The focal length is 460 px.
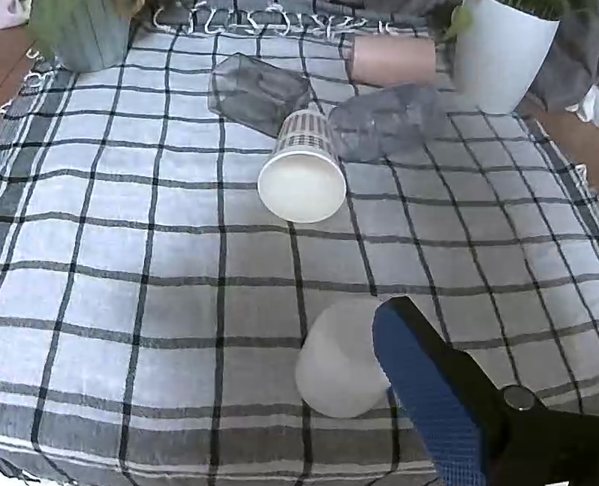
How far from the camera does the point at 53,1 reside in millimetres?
365

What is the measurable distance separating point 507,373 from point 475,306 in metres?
0.067

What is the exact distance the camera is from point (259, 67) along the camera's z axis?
46.6 cm

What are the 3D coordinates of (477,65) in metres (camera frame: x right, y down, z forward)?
(0.252, -0.223, 0.561)

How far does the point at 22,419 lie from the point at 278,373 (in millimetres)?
178

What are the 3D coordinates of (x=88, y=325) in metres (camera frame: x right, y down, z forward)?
(-0.150, 0.065, 0.308)

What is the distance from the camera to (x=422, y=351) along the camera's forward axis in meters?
0.098

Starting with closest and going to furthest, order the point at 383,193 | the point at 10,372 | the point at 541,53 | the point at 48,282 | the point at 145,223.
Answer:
the point at 10,372 < the point at 48,282 < the point at 145,223 < the point at 383,193 < the point at 541,53

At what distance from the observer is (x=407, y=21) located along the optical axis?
66.9 centimetres

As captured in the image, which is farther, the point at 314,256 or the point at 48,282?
the point at 314,256

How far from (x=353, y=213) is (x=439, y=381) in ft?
1.123

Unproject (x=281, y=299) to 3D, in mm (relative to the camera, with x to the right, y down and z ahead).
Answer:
(-13, 44, 356)

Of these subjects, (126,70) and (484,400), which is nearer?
(484,400)

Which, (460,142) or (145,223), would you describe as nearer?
(145,223)

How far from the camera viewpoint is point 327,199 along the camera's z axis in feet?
1.286

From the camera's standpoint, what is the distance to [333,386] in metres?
0.278

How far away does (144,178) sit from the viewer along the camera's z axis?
0.409 m

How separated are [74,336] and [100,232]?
3.95 inches

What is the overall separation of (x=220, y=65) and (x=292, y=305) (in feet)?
1.050

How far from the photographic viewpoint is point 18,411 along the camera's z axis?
10.02 inches

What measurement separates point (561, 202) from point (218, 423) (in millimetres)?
448

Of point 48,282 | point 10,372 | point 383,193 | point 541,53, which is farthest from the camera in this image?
point 541,53

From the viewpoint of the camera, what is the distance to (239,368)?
0.314 meters
